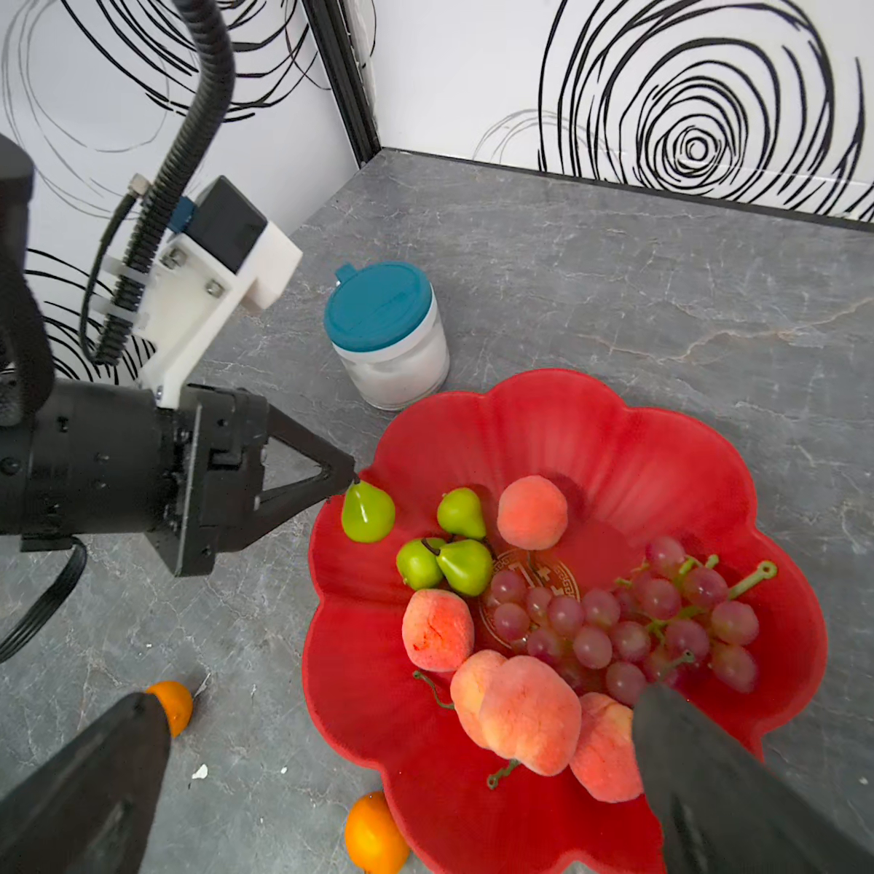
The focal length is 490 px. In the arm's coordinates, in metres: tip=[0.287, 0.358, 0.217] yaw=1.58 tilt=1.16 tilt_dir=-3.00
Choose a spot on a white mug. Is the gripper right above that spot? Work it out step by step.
White mug: at (388, 333)
Spot straight below the gripper: (503, 791)
Gap right in the image ≈ -0.038 m
Gap up in the image ≈ 0.247 m
Image right, in the arm's axes = (cos(yaw), sin(yaw)) = (cos(1.58), sin(1.58)) = (-0.009, 1.000)
Image up, in the arm's axes = (-sin(yaw), cos(yaw)) = (-1.000, -0.009)
Move = gap right × image right + gap up × image up = -0.038 × (-0.009, 1.000) + 0.247 × (-1.000, -0.009) = (-0.247, -0.040) m
Target = tip + move = (0.287, 0.358) + (-0.247, -0.040) = (0.040, 0.318) m
Length of the move = √((-0.247)² + (-0.040)²) = 0.250 m
Lined up (within 0.02 m)? 0.250 ≥ 0.02, so no
